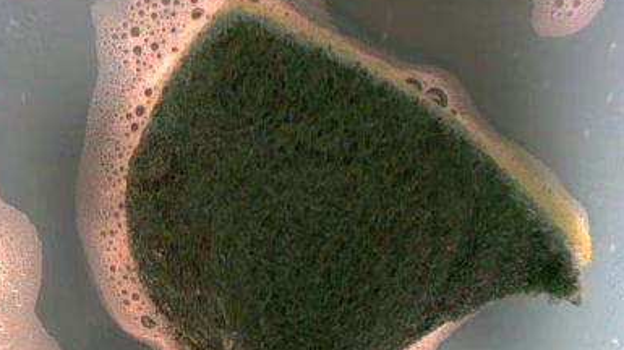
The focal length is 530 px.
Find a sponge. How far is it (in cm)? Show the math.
Pixel: (315, 242)
Edge pixels: (173, 328), (448, 117)
Size in pixels = √((448 - 173)² + (328 - 117)²) = 347 px
True size ≈ 5.5 cm
Distance from the camera = focal length · true size / size in pixels = 530 · 5.5 / 347 = 8.4 cm
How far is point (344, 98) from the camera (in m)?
0.077
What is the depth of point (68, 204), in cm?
8.4
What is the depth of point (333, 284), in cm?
8.0
